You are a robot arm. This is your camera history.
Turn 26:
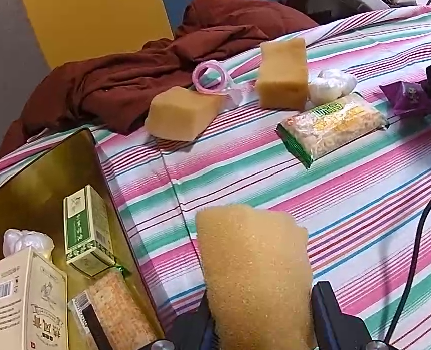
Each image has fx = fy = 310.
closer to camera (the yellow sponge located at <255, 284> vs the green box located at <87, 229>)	yellow sponge
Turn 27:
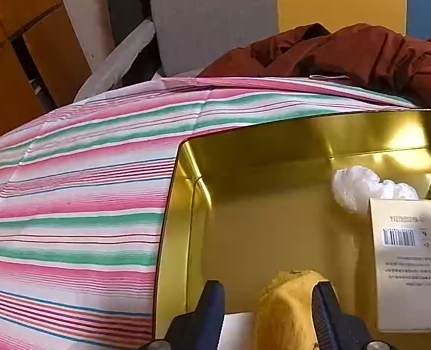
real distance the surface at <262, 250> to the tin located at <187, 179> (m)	0.093
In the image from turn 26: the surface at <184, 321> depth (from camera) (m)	0.091
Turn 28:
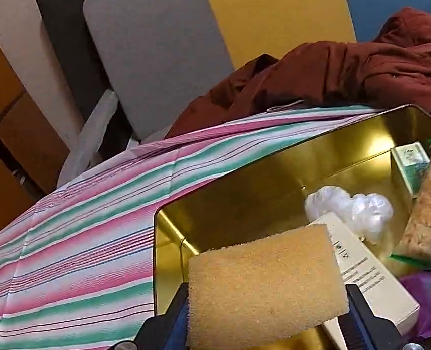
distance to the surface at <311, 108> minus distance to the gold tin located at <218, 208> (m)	0.089
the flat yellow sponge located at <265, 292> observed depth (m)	0.087
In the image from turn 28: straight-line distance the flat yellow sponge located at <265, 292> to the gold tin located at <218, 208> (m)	0.212
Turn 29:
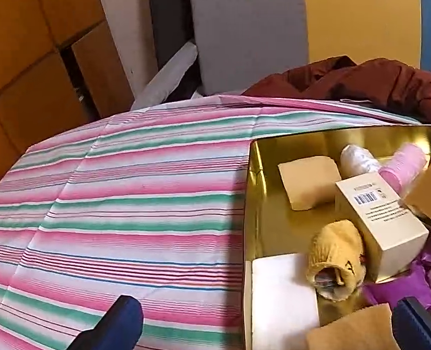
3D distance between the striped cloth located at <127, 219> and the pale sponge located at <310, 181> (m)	0.249
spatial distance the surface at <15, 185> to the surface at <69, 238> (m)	0.313
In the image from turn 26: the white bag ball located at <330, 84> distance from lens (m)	0.288
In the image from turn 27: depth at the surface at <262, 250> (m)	0.240
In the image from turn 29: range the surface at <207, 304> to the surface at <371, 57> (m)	0.914
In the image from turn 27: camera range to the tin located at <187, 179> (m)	0.279
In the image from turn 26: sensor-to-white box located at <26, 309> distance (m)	0.174
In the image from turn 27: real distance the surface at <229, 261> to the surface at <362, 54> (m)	0.313
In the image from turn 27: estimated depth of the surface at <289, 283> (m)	0.156
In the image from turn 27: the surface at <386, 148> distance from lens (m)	0.273
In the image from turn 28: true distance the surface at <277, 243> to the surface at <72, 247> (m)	0.392
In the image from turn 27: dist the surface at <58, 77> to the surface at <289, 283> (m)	1.235
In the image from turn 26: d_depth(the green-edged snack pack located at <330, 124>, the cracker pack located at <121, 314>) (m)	0.085
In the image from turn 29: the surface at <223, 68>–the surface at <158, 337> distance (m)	0.923
